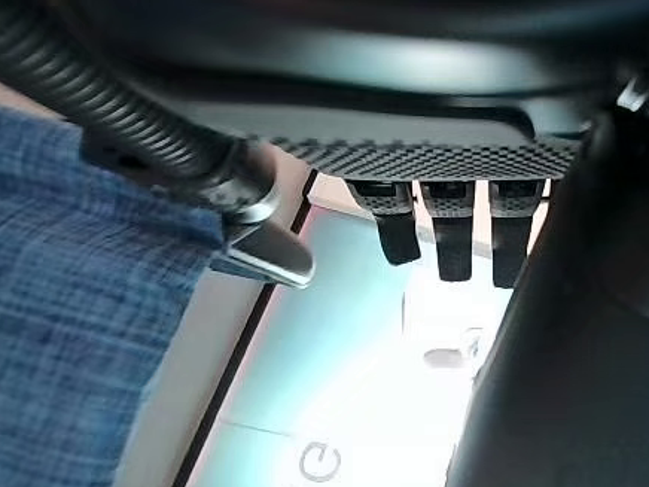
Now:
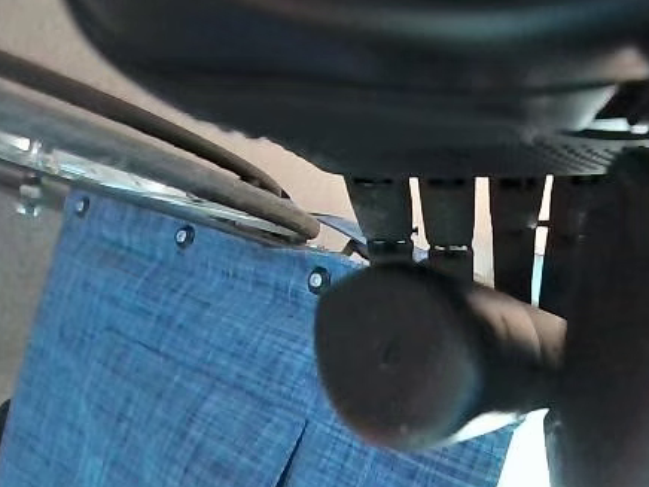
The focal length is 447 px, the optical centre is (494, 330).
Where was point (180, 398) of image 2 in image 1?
out of view
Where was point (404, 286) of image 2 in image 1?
moved
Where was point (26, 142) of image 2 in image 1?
out of view
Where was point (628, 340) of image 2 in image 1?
on the gripper
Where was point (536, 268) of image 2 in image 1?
hidden
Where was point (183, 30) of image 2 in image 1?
on the gripper
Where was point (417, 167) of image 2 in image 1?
on the gripper
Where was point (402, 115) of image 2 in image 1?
on the gripper
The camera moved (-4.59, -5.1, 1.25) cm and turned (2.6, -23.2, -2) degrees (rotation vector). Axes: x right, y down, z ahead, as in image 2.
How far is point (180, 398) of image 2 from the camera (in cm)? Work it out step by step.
Match in image 1: out of view, so can't triangulate
Depth by eye ≈ 26.5 cm
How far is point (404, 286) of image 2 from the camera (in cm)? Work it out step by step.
Match in image 1: it moved, so can't triangulate
Depth by eye ≈ 7.2 cm
